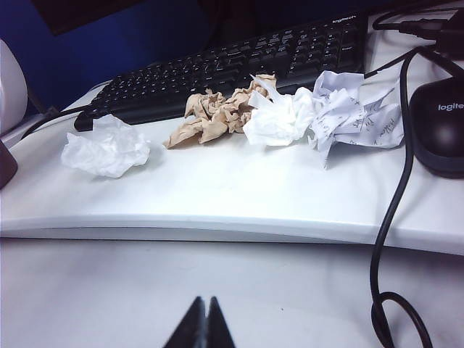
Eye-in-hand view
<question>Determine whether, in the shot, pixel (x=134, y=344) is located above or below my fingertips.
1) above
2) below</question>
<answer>2)</answer>
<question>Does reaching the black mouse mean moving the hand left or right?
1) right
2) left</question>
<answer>1)</answer>
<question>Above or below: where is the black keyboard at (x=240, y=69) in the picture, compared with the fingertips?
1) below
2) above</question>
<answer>2)</answer>
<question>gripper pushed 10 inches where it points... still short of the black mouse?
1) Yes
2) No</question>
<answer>2)</answer>
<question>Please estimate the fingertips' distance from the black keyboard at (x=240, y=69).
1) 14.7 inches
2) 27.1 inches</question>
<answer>1)</answer>
